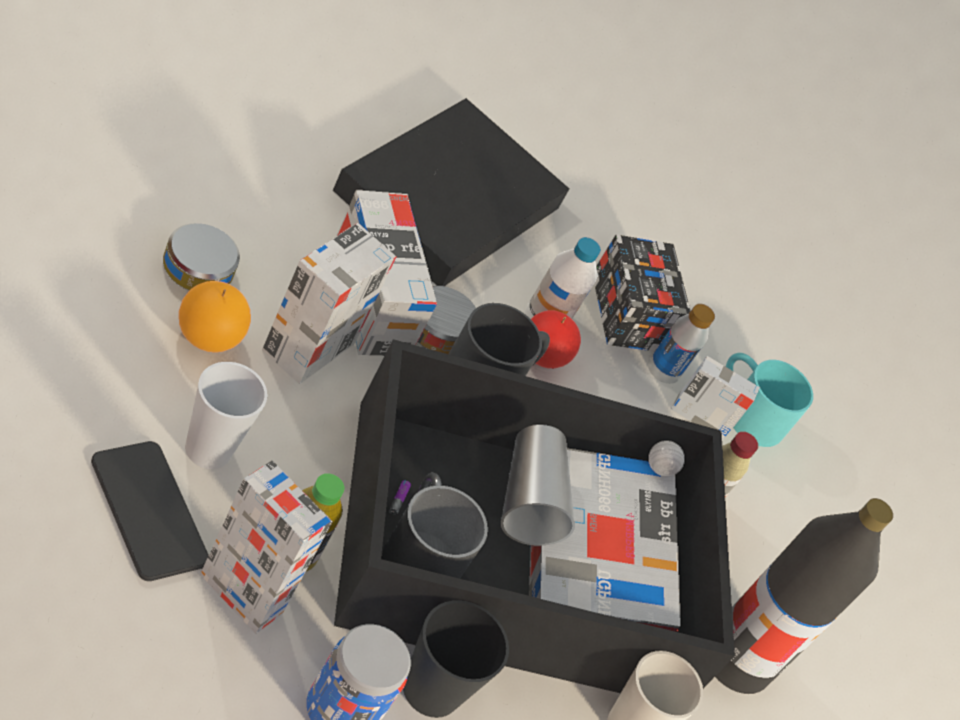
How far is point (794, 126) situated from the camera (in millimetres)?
2605

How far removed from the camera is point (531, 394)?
192.5 cm

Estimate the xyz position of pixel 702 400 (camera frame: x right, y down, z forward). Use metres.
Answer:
(0.274, 0.050, 2.109)

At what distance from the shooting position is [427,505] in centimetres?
183.7

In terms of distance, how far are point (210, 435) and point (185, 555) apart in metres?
0.13

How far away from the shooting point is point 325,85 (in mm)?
2283

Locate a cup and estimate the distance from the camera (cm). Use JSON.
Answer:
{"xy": [539, 489], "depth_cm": 180.8}

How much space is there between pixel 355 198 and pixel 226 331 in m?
0.25

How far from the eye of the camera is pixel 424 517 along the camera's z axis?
1856 millimetres

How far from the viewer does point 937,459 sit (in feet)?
7.41

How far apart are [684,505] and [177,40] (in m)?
0.90

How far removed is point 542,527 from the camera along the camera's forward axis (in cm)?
186.3

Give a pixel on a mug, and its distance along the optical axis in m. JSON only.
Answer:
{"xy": [440, 529], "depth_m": 1.869}

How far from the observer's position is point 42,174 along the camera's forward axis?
201.0cm

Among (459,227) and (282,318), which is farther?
(459,227)

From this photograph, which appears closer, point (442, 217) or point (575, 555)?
point (575, 555)

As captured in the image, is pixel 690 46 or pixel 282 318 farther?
pixel 690 46

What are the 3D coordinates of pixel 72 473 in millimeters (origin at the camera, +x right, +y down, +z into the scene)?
(-422, 118, 1774)

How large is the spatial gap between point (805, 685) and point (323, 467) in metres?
0.60
